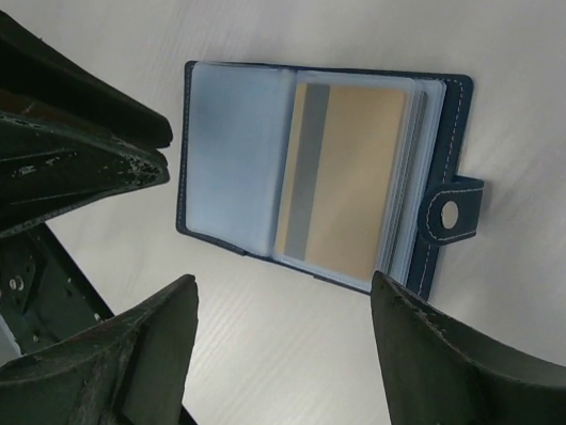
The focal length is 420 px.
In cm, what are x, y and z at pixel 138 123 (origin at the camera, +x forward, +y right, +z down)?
(19.0, -6.5, -4.0)

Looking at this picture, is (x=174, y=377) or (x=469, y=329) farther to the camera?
(x=174, y=377)

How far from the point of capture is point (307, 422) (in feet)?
0.752

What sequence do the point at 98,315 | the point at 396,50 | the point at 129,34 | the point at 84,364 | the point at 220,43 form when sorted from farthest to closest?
the point at 98,315 > the point at 129,34 > the point at 220,43 > the point at 396,50 > the point at 84,364

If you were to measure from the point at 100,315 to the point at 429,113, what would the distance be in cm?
29.0

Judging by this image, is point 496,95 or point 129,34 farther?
point 129,34

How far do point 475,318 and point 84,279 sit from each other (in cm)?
30.0

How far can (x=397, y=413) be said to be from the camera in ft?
0.362

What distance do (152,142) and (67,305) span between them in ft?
0.758

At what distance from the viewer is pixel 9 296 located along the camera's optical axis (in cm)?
40.4

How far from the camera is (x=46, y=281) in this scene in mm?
374

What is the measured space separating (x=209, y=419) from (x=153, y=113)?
0.199 m

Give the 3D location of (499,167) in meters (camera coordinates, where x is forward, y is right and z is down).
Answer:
(0.167, 0.088, -0.018)

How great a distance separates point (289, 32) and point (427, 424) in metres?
0.192

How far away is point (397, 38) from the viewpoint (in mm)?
186

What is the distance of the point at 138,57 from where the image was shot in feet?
0.934

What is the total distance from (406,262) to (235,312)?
0.375ft

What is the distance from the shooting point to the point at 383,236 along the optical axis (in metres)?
0.187

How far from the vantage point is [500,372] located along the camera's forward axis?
6.6cm

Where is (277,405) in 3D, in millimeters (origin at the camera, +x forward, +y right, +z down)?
(241, -3, 113)

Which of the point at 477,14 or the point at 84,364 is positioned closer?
the point at 84,364

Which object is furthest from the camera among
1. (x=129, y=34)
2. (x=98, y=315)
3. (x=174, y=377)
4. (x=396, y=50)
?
(x=98, y=315)

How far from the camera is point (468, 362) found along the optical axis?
0.073 metres
